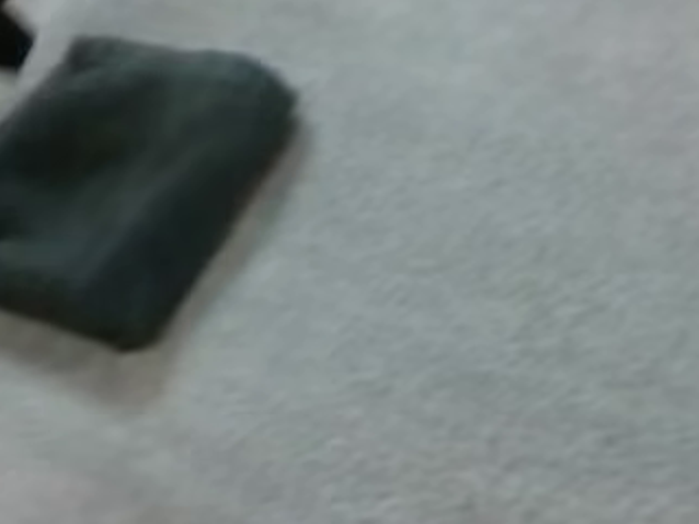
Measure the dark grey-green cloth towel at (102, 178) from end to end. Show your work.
True size ≈ 14.0 cm
Edges: (15, 311), (185, 53)
Size in the image = sqrt((185 - 15)^2 + (311 - 53)^2) = 309 px
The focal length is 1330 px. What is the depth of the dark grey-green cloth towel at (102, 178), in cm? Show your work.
Depth = focal length * true size / size in the image = 1330 * 14.0 / 309 = 60.3 cm
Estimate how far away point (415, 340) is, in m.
0.52
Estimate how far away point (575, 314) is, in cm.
49.7
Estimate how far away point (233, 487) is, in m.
0.52
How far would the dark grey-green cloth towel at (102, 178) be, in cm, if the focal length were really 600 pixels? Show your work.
Depth = focal length * true size / size in the image = 600 * 14.0 / 309 = 27.2 cm
